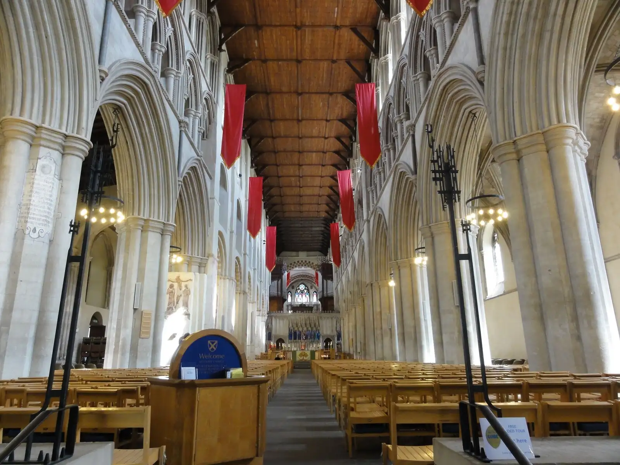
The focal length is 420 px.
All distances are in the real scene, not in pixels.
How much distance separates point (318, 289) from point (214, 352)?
40689mm

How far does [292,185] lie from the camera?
2997 centimetres

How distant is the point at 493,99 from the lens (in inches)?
284

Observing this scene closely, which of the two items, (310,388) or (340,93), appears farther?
(340,93)

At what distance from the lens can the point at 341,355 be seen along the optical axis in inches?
1014

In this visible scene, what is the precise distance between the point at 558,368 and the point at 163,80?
35.2 feet

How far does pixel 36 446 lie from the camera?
205cm

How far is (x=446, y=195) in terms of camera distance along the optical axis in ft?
9.15

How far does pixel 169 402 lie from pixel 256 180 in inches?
698

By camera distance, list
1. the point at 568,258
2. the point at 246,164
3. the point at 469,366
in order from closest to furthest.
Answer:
1. the point at 469,366
2. the point at 568,258
3. the point at 246,164

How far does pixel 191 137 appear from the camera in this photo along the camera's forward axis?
13.0 m

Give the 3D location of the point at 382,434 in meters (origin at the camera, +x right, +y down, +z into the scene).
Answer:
(0.69, 1.93, 4.00)

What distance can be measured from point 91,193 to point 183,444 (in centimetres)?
173

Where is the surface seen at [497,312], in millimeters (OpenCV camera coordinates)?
(7776, 3337, 17344)

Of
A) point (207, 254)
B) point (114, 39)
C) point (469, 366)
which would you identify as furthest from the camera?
point (207, 254)

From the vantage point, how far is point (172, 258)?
13.9 meters

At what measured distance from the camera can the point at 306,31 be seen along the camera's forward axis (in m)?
16.5

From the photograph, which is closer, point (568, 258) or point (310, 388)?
point (568, 258)

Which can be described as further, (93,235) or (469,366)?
(93,235)

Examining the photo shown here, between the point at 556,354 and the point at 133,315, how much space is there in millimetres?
8550

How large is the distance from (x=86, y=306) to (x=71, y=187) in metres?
12.8

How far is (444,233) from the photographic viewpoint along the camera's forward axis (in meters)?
10.6

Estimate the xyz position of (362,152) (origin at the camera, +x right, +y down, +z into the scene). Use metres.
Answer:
(1.72, -2.62, 13.67)
